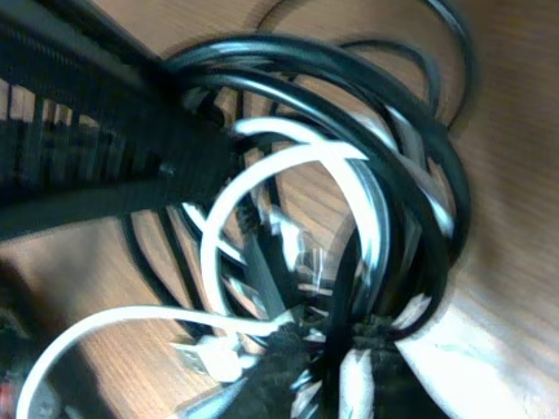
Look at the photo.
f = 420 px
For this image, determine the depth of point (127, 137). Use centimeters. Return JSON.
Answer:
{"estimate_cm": 8}
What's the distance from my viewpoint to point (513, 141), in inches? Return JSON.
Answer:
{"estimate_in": 8}
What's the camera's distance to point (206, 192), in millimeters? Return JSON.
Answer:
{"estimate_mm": 101}
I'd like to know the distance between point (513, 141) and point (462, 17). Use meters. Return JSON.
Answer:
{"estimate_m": 0.08}
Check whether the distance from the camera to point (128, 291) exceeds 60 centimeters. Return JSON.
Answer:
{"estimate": false}
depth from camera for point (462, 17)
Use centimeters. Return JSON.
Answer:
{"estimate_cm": 22}
